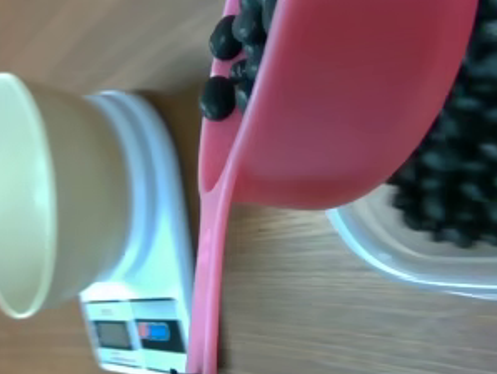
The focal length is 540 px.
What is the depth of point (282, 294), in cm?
31.3
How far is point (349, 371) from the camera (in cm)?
27.8
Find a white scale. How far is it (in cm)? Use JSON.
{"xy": [135, 301], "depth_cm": 40.2}
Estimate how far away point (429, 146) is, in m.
0.178
